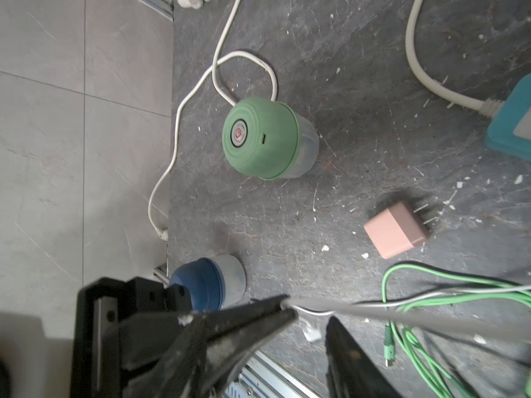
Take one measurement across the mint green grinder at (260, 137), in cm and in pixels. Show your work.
True span: about 12.3 cm
Edge pixels: (223, 128), (318, 152)
Apparent span = sqrt((318 - 223)^2 + (152 - 128)^2) = 98 px
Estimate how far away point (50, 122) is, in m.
0.50
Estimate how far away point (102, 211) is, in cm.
58.4
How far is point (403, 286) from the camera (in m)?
0.24
